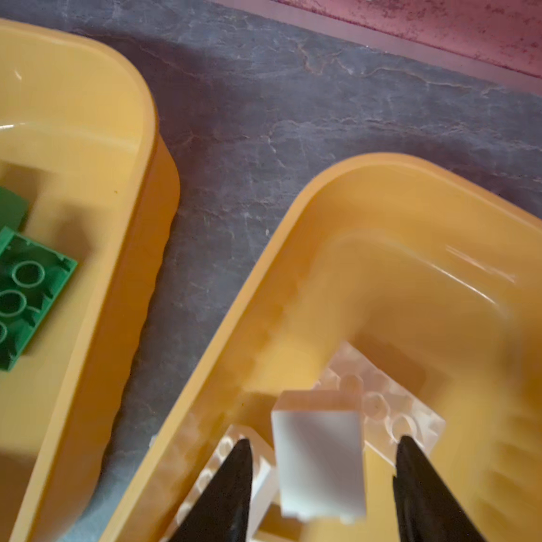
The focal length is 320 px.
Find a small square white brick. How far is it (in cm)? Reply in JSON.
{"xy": [316, 419], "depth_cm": 10.8}
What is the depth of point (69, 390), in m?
0.120
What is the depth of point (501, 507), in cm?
16.0
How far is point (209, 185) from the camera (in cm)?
20.9
